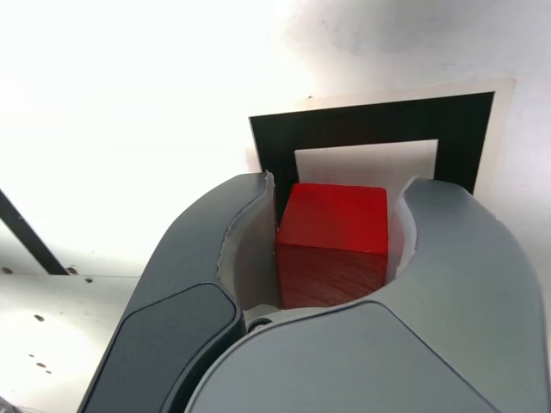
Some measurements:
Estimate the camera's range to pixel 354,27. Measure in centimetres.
12.0 centimetres.
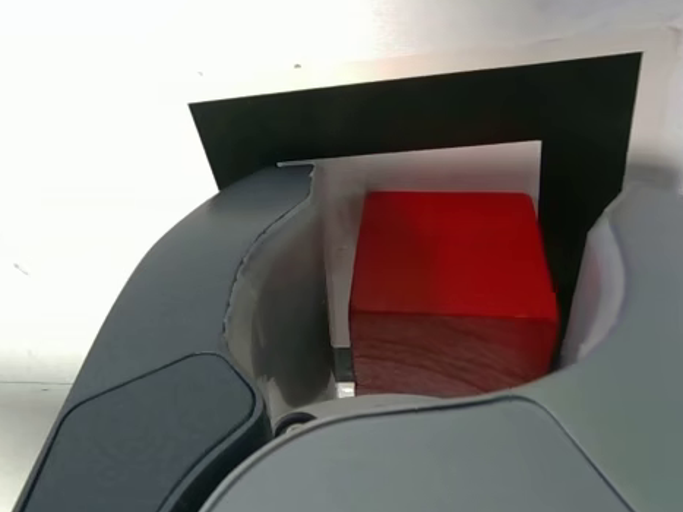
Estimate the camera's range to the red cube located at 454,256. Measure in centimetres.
12.3 centimetres.
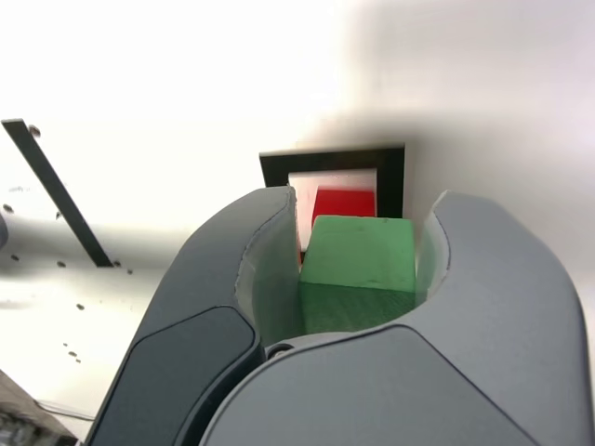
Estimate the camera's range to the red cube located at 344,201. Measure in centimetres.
24.7 centimetres.
